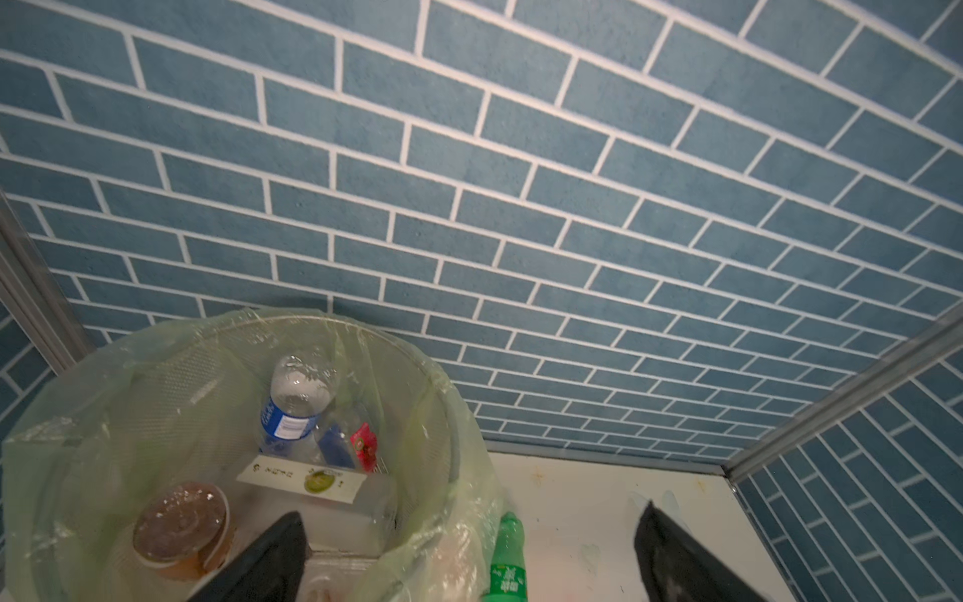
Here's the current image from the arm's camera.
Input: If the green bottle at (509, 582) drifted to the left in the image, would it gain clearance from the Pocari Sweat bottle at (306, 377)?
A) no
B) yes
Output: A) no
Input: To make the Pocari Sweat bottle at (306, 377) bump the green bottle at (509, 582) by a sideways shove, should the shove go leftward or rightward, as the camera sees it?
A) leftward
B) rightward
Output: B) rightward
